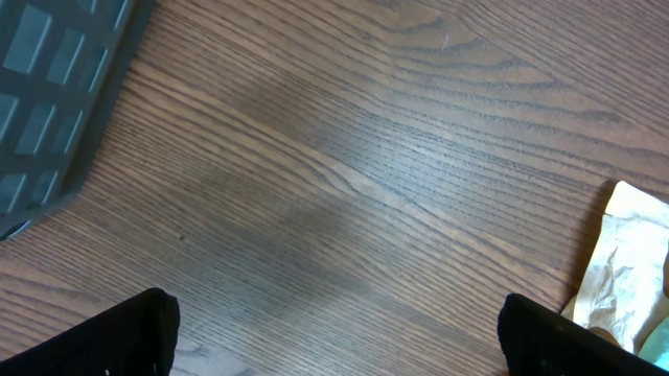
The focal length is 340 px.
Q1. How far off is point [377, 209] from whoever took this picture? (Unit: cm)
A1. 24.2 centimeters

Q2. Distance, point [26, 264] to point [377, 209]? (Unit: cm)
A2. 24.8 centimeters

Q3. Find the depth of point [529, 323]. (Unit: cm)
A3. 8.2 centimeters

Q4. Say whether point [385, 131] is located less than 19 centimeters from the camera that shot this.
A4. No

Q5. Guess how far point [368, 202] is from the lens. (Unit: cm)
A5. 24.1 centimeters

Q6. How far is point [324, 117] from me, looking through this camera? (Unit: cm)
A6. 23.6 centimeters

